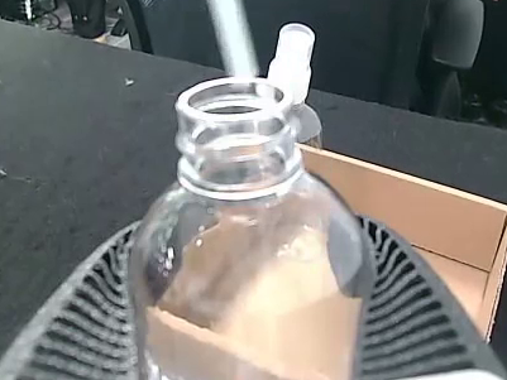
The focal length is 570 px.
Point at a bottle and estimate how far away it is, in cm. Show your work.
Pixel: (252, 259)
Opposite edges: (130, 256), (372, 256)
Span in the image = 372 - 130 = 242 px
Physical span ~ 4.5 cm
Depth = focal length * physical span / span in the image = 570 * 4.5 / 242 = 10.6 cm
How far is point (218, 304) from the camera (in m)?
0.10
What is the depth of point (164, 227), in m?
0.10
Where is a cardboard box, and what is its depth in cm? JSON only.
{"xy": [459, 230], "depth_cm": 33.2}
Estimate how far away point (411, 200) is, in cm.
33.8
